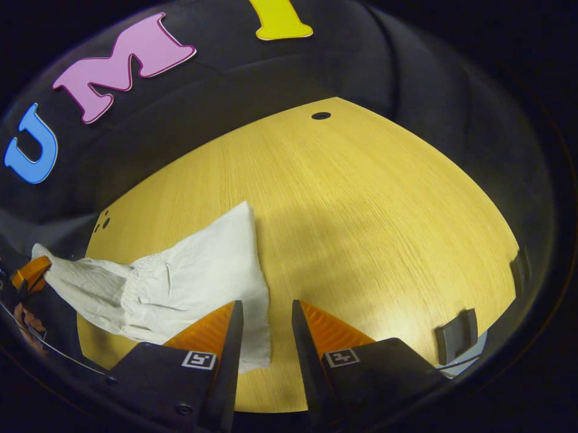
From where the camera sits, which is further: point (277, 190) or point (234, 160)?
point (234, 160)

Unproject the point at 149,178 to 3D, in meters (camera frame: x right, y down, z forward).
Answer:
(-0.547, -0.177, 0.605)

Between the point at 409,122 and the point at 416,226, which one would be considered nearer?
the point at 416,226

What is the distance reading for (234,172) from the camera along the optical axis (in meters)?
0.418

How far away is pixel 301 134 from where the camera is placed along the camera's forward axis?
1.443ft

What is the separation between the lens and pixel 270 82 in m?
0.447

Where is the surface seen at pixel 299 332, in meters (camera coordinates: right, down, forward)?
(0.009, 0.081, 0.100)

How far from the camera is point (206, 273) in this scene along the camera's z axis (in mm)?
225

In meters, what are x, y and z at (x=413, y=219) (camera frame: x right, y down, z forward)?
(0.169, 0.004, 0.223)

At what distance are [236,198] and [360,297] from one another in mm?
286

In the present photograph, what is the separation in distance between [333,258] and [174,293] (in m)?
0.229

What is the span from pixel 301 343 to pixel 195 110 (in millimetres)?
635

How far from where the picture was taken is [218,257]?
9.08 inches

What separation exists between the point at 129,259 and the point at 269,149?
0.480 m

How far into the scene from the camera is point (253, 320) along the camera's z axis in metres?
0.186

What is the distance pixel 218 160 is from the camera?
1.591ft

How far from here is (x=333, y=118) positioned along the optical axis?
0.453 m

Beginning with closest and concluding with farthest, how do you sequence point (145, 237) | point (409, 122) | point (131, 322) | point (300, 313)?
point (300, 313) < point (131, 322) < point (145, 237) < point (409, 122)

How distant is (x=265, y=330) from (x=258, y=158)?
38.9 centimetres

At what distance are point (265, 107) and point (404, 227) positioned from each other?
22.39 inches

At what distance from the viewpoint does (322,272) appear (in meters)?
0.223

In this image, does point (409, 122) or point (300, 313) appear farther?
point (409, 122)

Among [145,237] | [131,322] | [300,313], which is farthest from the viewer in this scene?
[145,237]
